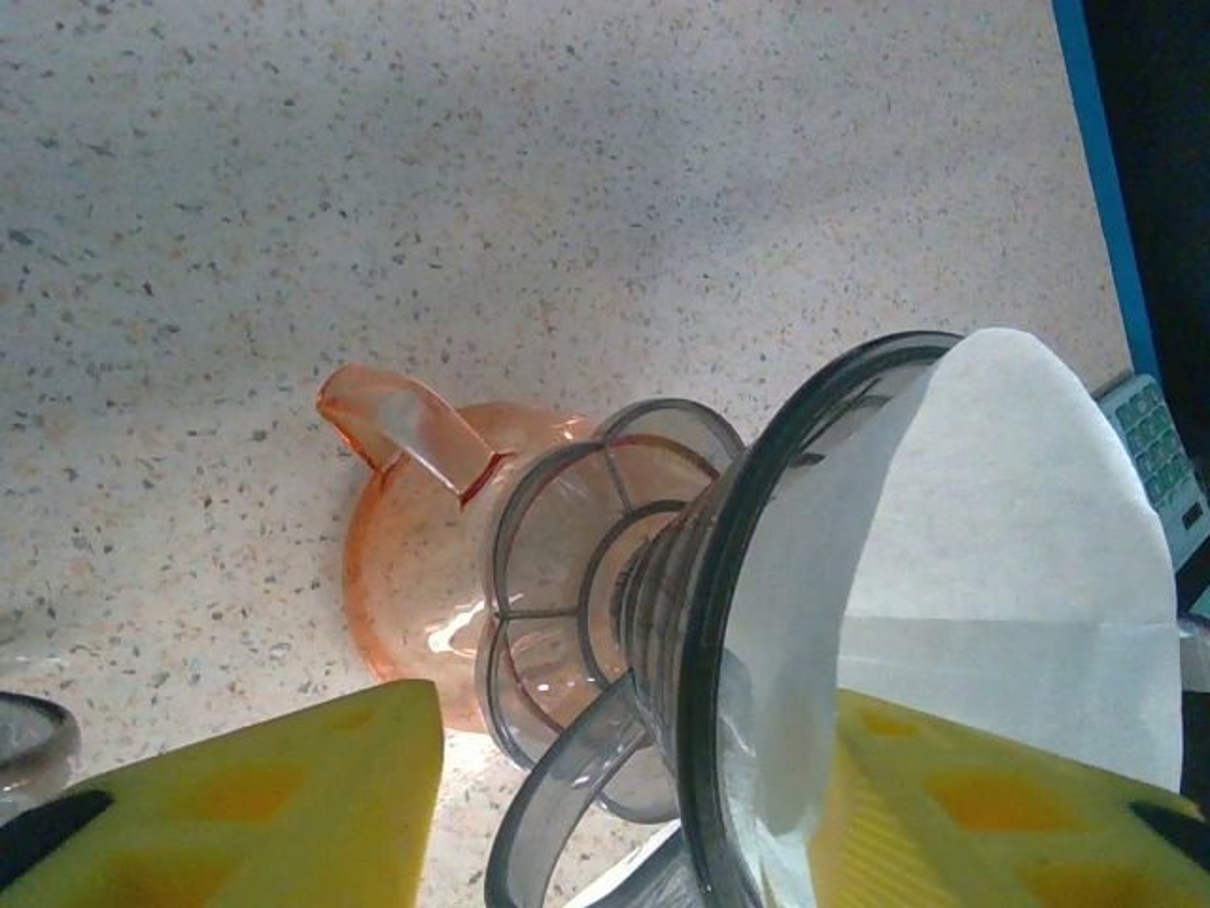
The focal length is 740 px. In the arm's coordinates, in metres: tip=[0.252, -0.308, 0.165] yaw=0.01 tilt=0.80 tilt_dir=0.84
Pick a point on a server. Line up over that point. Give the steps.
Server: at (407, 570)
Spot straight below the gripper: (327, 603)
Gap right in the image ≈ 0.024 m
Gap up in the image ≈ 0.010 m
Image right, in the arm's axes = (cos(yaw), sin(yaw)) = (cos(0.01), sin(0.01)) = (1.000, 0.010)
Image up, in the arm's axes = (-sin(yaw), cos(yaw)) = (-0.010, 1.000)
Move = gap right × image right + gap up × image up = 0.024 × (1.000, 0.010) + 0.010 × (-0.010, 1.000) = (0.024, 0.010) m
New position = tip + move = (0.252, -0.308) + (0.024, 0.010) = (0.276, -0.298) m
Length of the move = √(0.024² + 0.010²) = 0.026 m
Lined up before moving (within 0.02 m)? 0.026 ≥ 0.02, so no
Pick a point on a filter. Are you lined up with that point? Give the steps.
Filter: at (1002, 513)
Spot straight below the gripper: (327, 603)
Gap right in the image ≈ 0.079 m
Gap up in the image ≈ 0.027 m
Image right, in the arm's axes = (cos(yaw), sin(yaw)) = (cos(0.01), sin(0.01)) = (1.000, 0.010)
Image up, in the arm's axes = (-sin(yaw), cos(yaw)) = (-0.010, 1.000)
Move = gap right × image right + gap up × image up = 0.079 × (1.000, 0.010) + 0.027 × (-0.010, 1.000) = (0.079, 0.028) m
New position = tip + move = (0.252, -0.308) + (0.079, 0.028) = (0.331, -0.280) m
Length of the move = √(0.079² + 0.028²) = 0.084 m
Lined up (within 0.02 m)? 0.084 ≥ 0.02, so no
